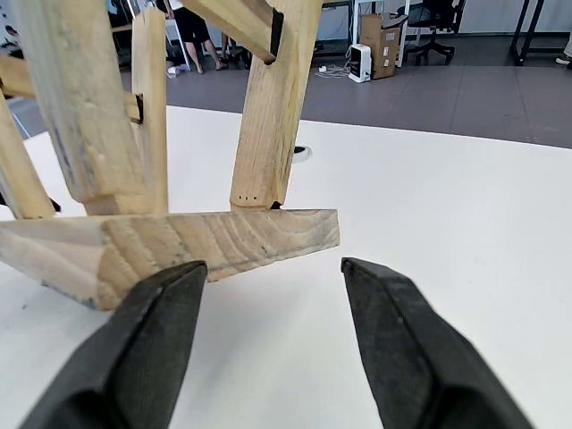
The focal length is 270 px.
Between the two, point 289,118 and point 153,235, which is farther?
point 289,118

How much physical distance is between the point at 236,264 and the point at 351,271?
5.0 centimetres

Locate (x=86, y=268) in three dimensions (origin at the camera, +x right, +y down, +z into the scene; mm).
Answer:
(-55, 9, 77)

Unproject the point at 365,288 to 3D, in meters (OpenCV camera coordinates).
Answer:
(0.026, 0.015, 0.083)

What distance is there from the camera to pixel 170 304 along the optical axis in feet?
0.236

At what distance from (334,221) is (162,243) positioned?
0.387 feet

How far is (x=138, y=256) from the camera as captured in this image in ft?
0.269

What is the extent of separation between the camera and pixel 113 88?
0.096m

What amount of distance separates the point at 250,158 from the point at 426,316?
0.137 meters

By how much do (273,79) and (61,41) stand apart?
0.103 metres

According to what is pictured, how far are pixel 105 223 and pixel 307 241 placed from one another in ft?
0.346

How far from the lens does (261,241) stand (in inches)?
5.12

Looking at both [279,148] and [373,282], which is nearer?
[373,282]

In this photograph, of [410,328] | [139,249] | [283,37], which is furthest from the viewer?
[283,37]

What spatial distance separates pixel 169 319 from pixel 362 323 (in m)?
0.056

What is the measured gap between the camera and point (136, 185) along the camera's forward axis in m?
0.106

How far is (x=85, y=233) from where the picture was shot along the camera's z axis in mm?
78

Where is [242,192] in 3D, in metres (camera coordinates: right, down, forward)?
(-0.024, -0.029, 0.171)

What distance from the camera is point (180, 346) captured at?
78 millimetres

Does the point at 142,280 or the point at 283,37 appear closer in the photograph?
the point at 142,280

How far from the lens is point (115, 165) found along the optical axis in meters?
0.099

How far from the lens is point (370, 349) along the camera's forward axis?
78 millimetres

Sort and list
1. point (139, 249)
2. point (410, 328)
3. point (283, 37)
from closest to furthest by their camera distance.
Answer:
point (410, 328), point (139, 249), point (283, 37)
